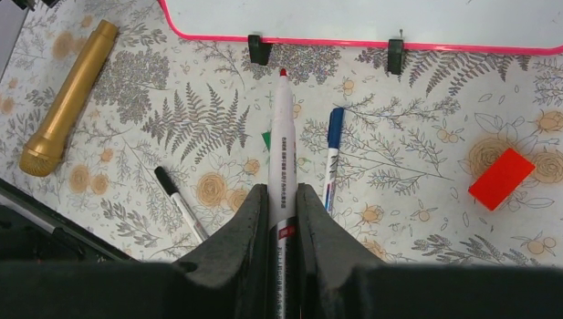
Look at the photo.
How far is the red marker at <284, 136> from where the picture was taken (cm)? It's about 14.9 centimetres away.
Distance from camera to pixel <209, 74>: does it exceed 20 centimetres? yes
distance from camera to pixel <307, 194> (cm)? I'd say 12.9 centimetres.
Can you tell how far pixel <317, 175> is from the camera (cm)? Somewhere near 40.7 centimetres.
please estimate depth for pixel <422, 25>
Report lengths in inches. Somewhere near 13.7 inches.
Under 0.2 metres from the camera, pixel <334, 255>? yes
